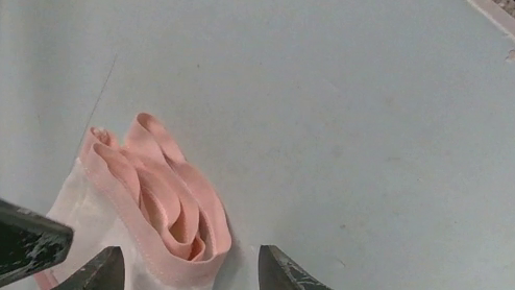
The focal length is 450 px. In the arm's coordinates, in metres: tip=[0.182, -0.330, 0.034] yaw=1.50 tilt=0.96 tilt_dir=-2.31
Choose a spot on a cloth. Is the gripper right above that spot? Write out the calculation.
Cloth: pixel (138, 202)
Spot straight below the gripper: (202, 251)
Gap right in the picture ≈ -0.022 m
Gap up in the picture ≈ 0.013 m
Picture right, in the arm's axes = (cos(yaw), sin(yaw)) = (cos(1.50), sin(1.50)) = (0.071, 0.997)
Picture up, in the arm's axes = (-sin(yaw), cos(yaw)) = (-0.997, 0.071)
Move = gap right × picture right + gap up × picture up = -0.022 × (0.071, 0.997) + 0.013 × (-0.997, 0.071) = (-0.015, -0.021) m
New position = tip + move = (0.182, -0.330) + (-0.015, -0.021) = (0.167, -0.351) m
Distance to move = √((-0.015)² + (-0.021)²) = 0.026 m
Lined up (within 0.02 m)? 0.026 ≥ 0.02, so no
